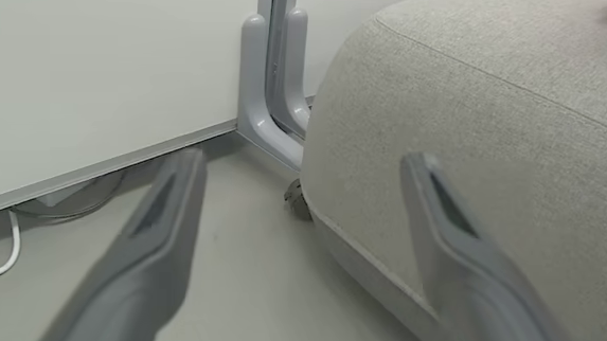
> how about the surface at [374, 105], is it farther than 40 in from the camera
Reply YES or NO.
NO
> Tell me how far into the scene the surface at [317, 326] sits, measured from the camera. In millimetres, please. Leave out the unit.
591
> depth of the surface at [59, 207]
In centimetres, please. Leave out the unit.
69.6
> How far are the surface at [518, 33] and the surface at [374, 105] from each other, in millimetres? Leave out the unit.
134
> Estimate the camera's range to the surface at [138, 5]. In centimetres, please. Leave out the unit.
58.4
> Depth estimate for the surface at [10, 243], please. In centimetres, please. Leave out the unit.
64.1
